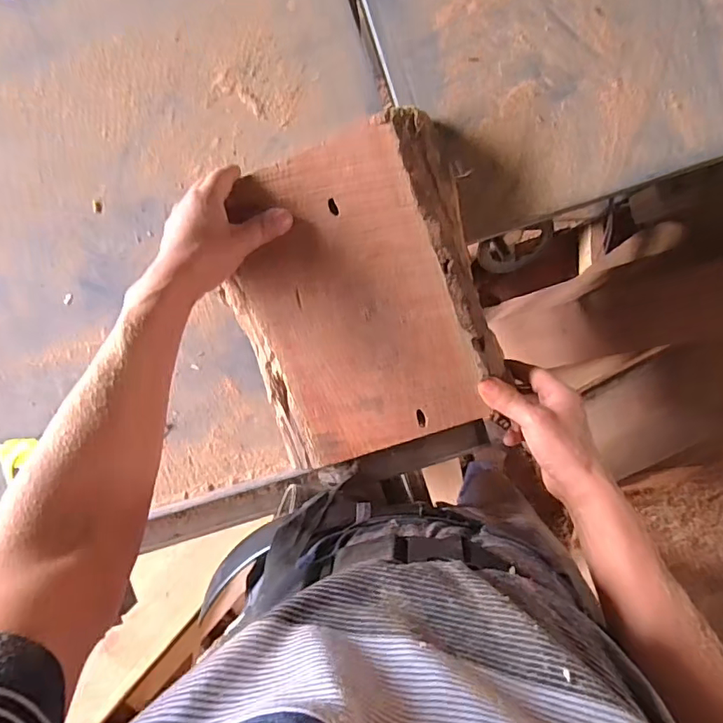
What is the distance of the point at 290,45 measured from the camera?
548 millimetres

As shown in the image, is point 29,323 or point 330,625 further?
point 29,323

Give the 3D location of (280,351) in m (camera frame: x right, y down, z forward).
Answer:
(-0.081, -0.010, 0.508)

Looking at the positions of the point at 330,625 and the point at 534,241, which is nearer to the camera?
the point at 330,625

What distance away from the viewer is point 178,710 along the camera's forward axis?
8.26 inches

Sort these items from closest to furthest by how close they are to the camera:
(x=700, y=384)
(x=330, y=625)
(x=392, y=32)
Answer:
(x=330, y=625)
(x=392, y=32)
(x=700, y=384)

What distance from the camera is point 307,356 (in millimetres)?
508

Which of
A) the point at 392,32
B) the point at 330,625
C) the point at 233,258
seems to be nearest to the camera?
the point at 330,625

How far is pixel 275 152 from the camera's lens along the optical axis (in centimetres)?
54.9

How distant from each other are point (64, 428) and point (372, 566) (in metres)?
0.21

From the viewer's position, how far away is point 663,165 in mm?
529

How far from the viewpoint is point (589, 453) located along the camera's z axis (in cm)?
44.9

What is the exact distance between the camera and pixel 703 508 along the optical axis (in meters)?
1.20

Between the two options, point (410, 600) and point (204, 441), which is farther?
point (204, 441)

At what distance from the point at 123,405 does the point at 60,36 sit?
47.7cm

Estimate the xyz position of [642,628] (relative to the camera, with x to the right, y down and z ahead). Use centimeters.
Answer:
(20.7, 19.6, 37.2)

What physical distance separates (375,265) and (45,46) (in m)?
0.45

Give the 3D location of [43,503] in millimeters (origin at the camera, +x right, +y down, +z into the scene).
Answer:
(-182, 81, 289)

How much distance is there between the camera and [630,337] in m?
0.95

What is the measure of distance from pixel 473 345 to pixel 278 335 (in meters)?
0.20

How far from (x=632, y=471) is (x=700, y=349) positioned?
36.4cm

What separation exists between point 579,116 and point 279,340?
0.39 metres

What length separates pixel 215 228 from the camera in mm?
457
